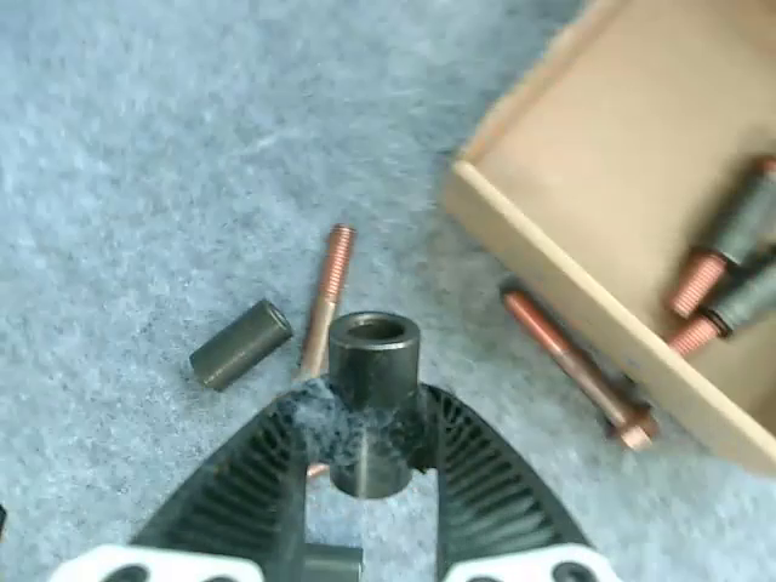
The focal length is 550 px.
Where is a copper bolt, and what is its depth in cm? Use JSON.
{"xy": [634, 424], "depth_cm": 20.1}
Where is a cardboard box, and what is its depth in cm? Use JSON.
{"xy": [591, 175], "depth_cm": 21.4}
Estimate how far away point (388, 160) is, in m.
0.212
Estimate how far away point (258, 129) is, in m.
0.211
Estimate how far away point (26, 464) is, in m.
0.204
